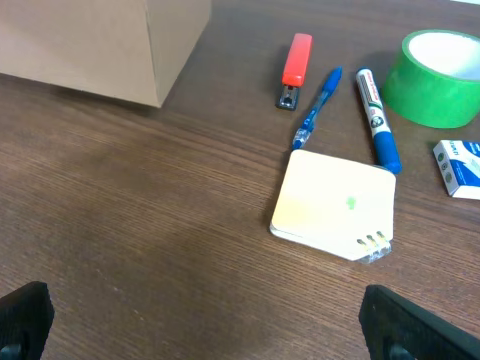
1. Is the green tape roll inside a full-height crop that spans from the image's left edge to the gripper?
no
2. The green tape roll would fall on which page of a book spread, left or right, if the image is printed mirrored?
left
